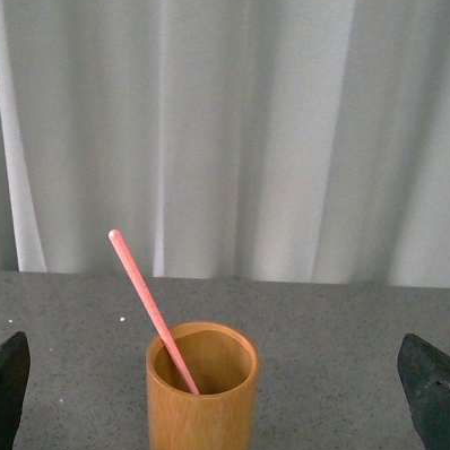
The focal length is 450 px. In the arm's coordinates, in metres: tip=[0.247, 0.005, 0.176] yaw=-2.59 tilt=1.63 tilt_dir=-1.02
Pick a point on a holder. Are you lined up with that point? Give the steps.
Holder: at (200, 421)
Where the gripper would land if it went straight down: below the picture
Gap right in the picture ≈ 0.009 m
Gap up in the picture ≈ 0.137 m
Picture right, in the arm's axes = (cos(yaw), sin(yaw)) = (cos(-2.59), sin(-2.59)) = (-0.852, -0.524)
Picture up, in the arm's axes = (-sin(yaw), cos(yaw)) = (0.524, -0.852)
Move = gap right * picture right + gap up * picture up = 0.009 * (-0.852, -0.524) + 0.137 * (0.524, -0.852) = (0.064, -0.121) m
New position = tip + move = (0.247, 0.005) + (0.064, -0.121) = (0.311, -0.116) m
Distance to move = sqrt(0.064^2 + (-0.121)^2) = 0.137 m
Lined up (within 0.02 m)? 0.137 >= 0.02, so no
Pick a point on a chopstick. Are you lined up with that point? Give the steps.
Chopstick: at (152, 308)
Where the gripper would land if it went straight down: below the picture
Gap right in the picture ≈ -0.024 m
Gap up in the picture ≈ 0.197 m
Picture right, in the arm's axes = (cos(yaw), sin(yaw)) = (cos(-2.59), sin(-2.59)) = (-0.852, -0.524)
Picture up, in the arm's axes = (-sin(yaw), cos(yaw)) = (0.524, -0.852)
Move = gap right * picture right + gap up * picture up = -0.024 * (-0.852, -0.524) + 0.197 * (0.524, -0.852) = (0.124, -0.155) m
New position = tip + move = (0.247, 0.005) + (0.124, -0.155) = (0.371, -0.150) m
Distance to move = sqrt(0.124^2 + (-0.155)^2) = 0.198 m
Lined up (within 0.02 m)? 0.198 >= 0.02, so no
